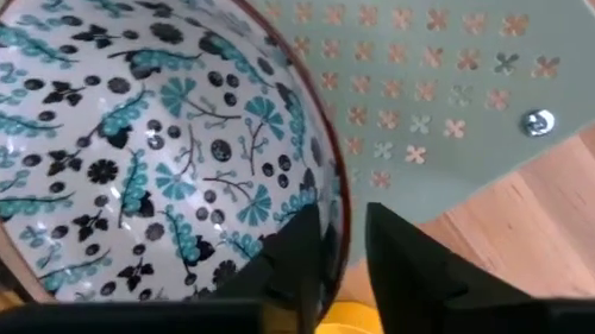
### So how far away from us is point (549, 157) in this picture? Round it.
Looks like 26 cm.

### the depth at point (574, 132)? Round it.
About 12 cm.

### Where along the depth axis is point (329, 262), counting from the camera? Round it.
Approximately 10 cm.

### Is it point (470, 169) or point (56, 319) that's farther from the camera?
Point (470, 169) is the farther one.

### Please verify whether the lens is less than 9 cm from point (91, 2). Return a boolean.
false

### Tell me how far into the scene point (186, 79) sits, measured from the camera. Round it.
Somewhere near 15 cm.

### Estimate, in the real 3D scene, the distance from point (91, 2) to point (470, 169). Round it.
Close to 14 cm.

